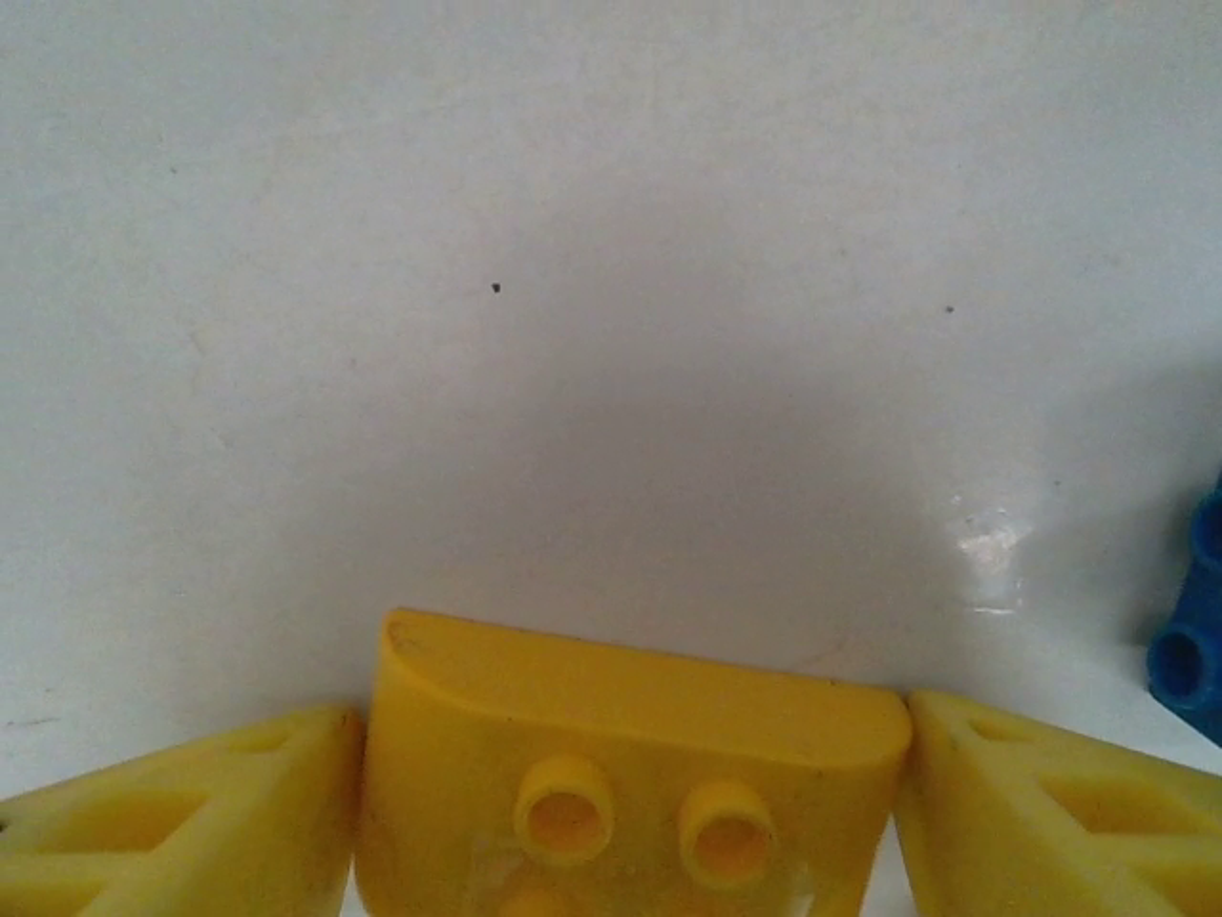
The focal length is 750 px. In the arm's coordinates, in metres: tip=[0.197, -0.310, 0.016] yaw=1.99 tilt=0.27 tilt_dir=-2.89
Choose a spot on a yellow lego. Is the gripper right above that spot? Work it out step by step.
Yellow lego: at (631, 715)
Spot straight below the gripper: (624, 737)
Offset right in the picture ~ 0.000 m
Offset up in the picture ~ 0.012 m
Picture right, in the arm's axes = (cos(yaw), sin(yaw)) = (cos(1.99), sin(1.99)) = (-0.407, 0.913)
Picture up, in the arm's axes = (-sin(yaw), cos(yaw)) = (-0.913, -0.407)
Move = offset right * picture right + offset up * picture up = 0.000 * (-0.407, 0.913) + 0.012 * (-0.913, -0.407) = (-0.011, -0.005) m
Goal = tip + move = (0.197, -0.310) + (-0.011, -0.005) = (0.186, -0.315) m
Distance to move = sqrt((-0.011)**2 + (-0.005)**2) = 0.012 m
Lined up (within 0.02 m)? 0.012 < 0.02, so yes
